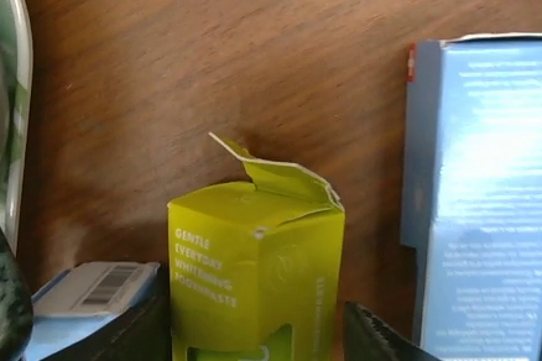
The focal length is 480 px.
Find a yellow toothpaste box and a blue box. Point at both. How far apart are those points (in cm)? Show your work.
Yellow toothpaste box: at (254, 246), depth ≈ 11.9 cm
Blue box: at (493, 100), depth ≈ 11.0 cm
Gap across the image ≈ 6.5 cm
Depth gap = 11.9 − 11.0 = 0.9 cm
Total distance = √(gap across the image² + depth gap²) = √(6.5² + 0.9²) = 6.6 cm
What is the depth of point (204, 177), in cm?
15.7
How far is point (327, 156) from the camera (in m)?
0.153
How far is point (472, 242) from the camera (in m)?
0.121
